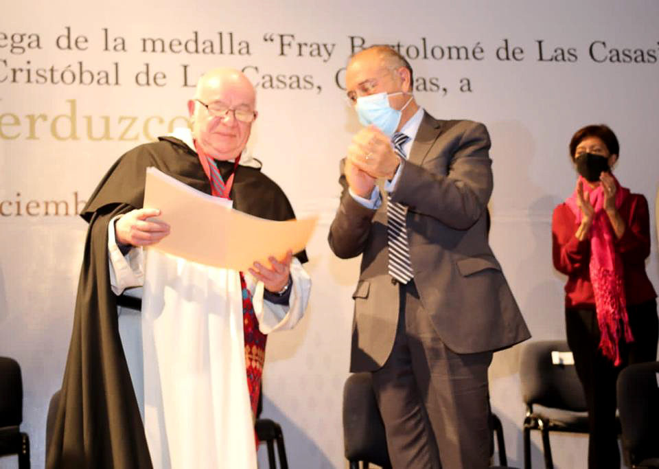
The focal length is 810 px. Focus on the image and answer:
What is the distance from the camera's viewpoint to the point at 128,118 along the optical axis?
5.36 meters

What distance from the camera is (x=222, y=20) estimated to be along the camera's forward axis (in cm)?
551

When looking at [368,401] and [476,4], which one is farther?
[476,4]

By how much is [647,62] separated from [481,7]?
1316mm

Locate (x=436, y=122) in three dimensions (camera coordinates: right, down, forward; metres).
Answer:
(0.44, -0.45, 3.31)

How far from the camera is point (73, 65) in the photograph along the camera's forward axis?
5.29 meters

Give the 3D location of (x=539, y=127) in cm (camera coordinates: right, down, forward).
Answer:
(150, -77, 584)

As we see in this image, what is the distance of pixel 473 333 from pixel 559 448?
123 inches

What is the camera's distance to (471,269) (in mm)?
3010

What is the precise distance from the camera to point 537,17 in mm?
5922

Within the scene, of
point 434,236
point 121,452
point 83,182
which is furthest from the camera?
point 83,182

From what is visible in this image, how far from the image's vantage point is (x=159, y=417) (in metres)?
2.76

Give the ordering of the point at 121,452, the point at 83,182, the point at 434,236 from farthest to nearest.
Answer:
the point at 83,182 > the point at 434,236 > the point at 121,452

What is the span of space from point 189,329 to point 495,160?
3515 mm

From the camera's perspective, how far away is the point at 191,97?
17.9ft

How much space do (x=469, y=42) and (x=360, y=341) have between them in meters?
3.33

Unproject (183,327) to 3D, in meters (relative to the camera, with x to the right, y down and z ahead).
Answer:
(-0.50, 0.32, 2.80)

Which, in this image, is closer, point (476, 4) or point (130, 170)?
point (130, 170)

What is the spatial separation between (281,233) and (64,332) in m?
3.04

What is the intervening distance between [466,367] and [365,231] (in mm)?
640

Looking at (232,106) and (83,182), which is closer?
(232,106)

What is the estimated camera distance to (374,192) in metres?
3.09

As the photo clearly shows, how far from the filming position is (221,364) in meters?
2.79
